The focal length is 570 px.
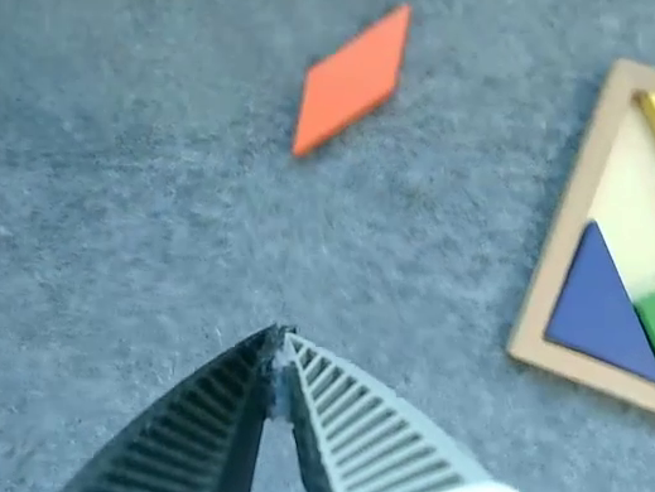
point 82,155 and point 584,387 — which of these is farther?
point 82,155

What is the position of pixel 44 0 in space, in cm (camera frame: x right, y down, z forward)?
(-12.6, -10.9, 25.4)

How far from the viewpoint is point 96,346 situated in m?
0.248

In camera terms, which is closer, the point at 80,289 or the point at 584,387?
the point at 584,387

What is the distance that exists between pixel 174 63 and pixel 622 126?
0.186 m

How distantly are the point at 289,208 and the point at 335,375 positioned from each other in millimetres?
134

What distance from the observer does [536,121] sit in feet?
0.768

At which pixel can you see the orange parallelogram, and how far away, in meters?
(354,77), 0.232 meters

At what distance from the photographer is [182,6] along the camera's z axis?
248 millimetres

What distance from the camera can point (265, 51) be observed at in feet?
0.802

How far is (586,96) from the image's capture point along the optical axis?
233mm

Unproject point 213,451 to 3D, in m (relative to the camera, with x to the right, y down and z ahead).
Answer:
(-0.018, 0.033, 0.092)

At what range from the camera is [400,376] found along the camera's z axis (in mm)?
235

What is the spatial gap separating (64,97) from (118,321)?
0.333 ft

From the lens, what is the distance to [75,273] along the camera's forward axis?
0.250 metres

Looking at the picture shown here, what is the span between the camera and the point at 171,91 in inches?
9.75

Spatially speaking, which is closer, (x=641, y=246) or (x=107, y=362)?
(x=641, y=246)

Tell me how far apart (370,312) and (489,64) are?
0.368 ft
